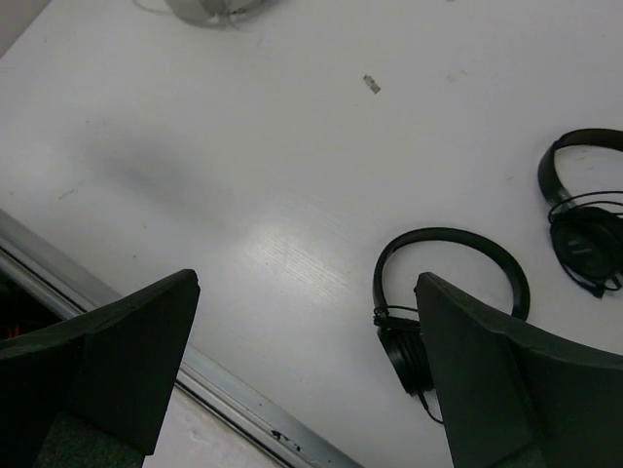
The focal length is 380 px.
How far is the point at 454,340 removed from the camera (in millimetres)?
109

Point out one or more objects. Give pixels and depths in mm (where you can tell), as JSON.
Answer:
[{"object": "grey headphones", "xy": [209, 10]}, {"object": "metal rail", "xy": [224, 391], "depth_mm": 407}]

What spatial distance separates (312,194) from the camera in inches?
18.00

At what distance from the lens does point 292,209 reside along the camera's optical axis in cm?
45.5

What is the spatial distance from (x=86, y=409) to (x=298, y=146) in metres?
0.42

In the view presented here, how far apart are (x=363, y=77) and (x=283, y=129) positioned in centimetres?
12.4

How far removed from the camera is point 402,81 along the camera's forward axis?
48.6 cm

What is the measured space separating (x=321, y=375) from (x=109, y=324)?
0.34 m

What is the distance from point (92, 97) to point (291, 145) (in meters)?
0.31

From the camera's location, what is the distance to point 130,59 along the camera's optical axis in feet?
1.82

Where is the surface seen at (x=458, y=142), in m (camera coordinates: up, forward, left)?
(0.105, 0.452, -0.164)

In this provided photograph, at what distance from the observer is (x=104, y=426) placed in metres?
0.09

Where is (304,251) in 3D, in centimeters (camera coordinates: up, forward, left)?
(-2.3, 43.8, 1.8)

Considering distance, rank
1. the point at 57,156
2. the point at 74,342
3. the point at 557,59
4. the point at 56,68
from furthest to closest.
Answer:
the point at 56,68 > the point at 57,156 > the point at 557,59 > the point at 74,342

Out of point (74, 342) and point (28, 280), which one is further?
point (28, 280)

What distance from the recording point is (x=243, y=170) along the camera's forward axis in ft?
1.57

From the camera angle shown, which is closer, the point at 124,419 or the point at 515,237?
the point at 124,419

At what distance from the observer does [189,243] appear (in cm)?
46.0
